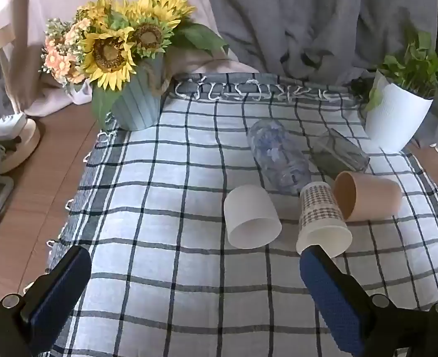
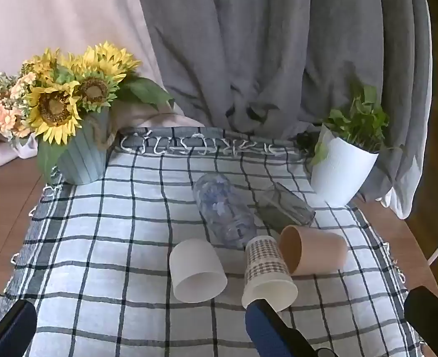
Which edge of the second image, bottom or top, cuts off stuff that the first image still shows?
bottom
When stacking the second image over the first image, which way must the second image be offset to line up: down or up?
up
